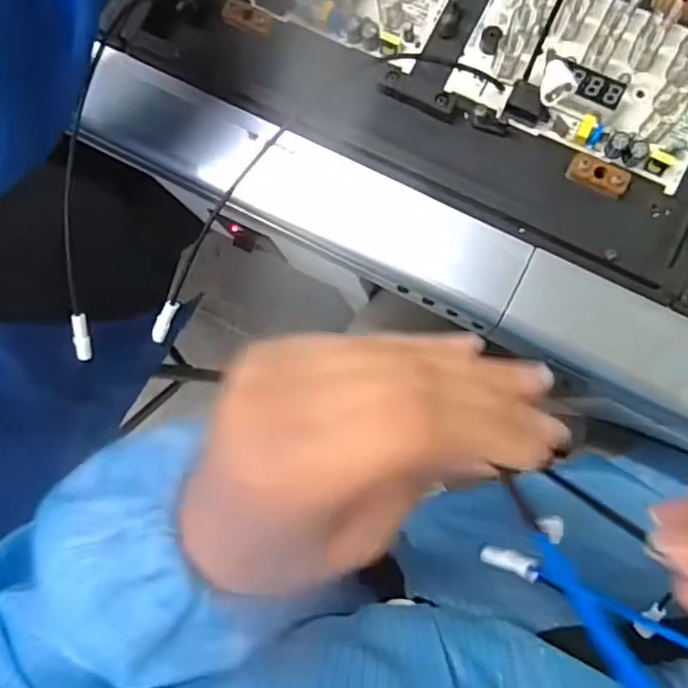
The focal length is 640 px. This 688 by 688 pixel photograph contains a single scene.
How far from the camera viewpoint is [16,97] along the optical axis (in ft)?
0.851

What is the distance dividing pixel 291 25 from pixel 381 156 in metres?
0.099

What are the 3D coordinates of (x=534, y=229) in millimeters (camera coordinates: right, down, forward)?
(103, -62, 336)

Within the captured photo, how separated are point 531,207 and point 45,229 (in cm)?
43.3

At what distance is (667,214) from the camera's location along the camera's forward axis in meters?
0.330

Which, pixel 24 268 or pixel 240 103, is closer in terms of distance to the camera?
pixel 240 103

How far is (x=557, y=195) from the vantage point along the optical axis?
1.110ft

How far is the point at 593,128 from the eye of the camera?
32.9 centimetres

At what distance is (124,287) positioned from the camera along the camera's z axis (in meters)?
0.624

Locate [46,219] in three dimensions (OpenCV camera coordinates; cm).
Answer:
(-26.2, -11.2, 56.6)

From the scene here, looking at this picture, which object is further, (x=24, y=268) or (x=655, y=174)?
(x=24, y=268)

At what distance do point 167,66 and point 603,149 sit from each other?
252 millimetres

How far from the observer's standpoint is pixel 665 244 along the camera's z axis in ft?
1.069

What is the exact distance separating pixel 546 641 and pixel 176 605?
0.196 metres

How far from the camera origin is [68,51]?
26.7 cm

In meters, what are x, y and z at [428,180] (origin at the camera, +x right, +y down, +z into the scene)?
(0.047, -0.090, 0.343)

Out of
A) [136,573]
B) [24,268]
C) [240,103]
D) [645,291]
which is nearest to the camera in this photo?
[136,573]

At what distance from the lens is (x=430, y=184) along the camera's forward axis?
0.343 m

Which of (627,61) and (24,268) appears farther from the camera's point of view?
(24,268)

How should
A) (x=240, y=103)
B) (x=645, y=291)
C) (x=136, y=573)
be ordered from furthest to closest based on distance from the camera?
(x=240, y=103) > (x=645, y=291) > (x=136, y=573)

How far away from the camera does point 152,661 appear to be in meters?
0.214

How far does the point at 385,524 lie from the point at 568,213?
0.223 m
